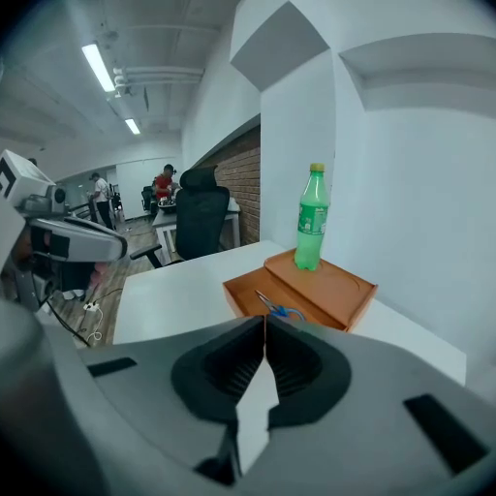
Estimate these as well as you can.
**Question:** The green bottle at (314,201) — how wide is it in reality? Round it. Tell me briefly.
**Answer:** That'd be about 5 centimetres.

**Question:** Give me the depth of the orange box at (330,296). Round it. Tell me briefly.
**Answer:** The depth is 26 centimetres.

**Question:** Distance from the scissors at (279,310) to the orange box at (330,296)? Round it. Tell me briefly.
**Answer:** Roughly 11 centimetres.

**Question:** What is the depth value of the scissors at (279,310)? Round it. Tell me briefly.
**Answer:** About 30 centimetres.

